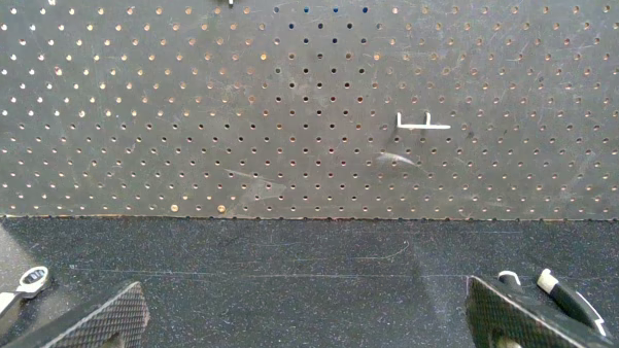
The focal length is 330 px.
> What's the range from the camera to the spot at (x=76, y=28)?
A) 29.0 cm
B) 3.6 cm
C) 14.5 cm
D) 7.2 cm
A) 29.0 cm
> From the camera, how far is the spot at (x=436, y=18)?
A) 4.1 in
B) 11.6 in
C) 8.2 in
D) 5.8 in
B) 11.6 in
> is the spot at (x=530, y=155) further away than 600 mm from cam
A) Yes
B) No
B) No
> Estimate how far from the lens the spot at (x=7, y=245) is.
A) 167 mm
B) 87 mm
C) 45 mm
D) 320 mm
D) 320 mm
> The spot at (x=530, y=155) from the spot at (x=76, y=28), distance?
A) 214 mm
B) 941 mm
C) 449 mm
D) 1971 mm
C) 449 mm
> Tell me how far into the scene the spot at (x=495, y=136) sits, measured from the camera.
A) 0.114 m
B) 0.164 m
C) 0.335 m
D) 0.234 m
C) 0.335 m
